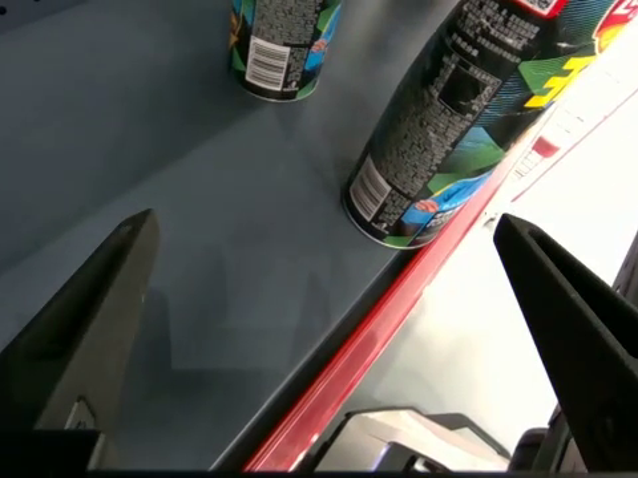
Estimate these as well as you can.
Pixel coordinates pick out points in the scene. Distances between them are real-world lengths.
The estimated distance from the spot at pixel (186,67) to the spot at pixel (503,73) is 21.5 centimetres.
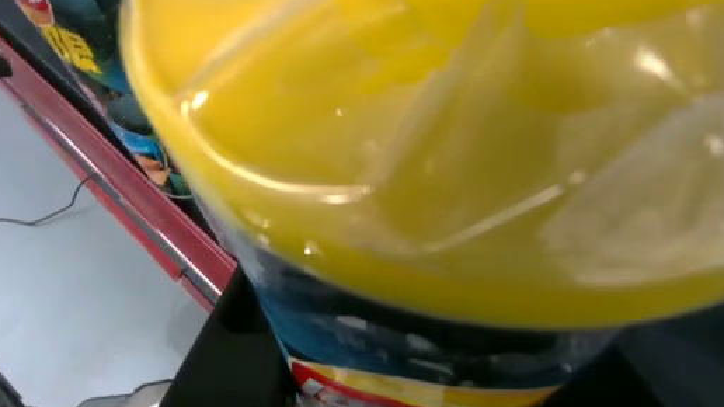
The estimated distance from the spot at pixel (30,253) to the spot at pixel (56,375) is 37.8 centimetres.
